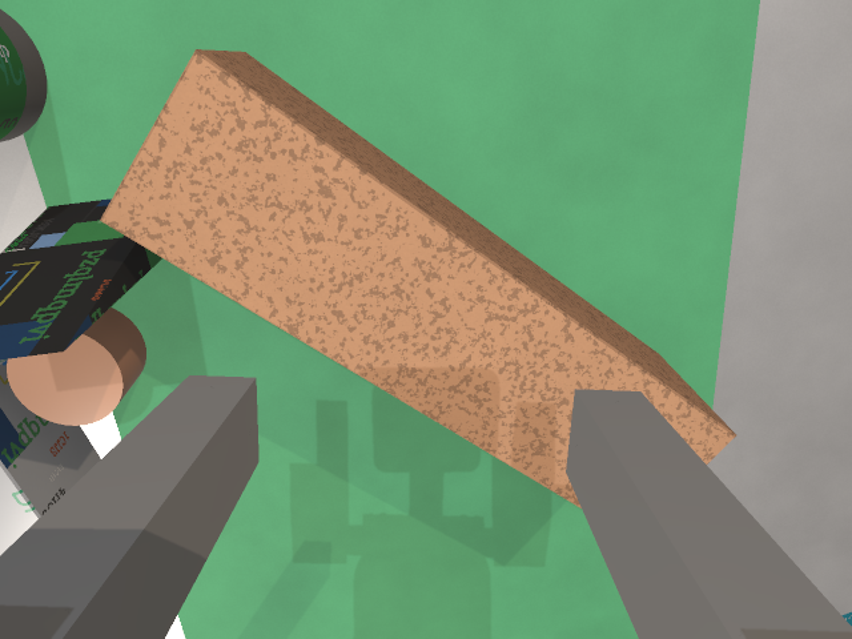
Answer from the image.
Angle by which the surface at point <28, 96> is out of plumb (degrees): 1 deg
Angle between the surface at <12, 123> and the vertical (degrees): 1 deg
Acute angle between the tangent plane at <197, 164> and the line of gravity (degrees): 90 deg
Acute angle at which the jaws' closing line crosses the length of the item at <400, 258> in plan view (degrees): 34 deg
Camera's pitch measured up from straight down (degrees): 23 deg
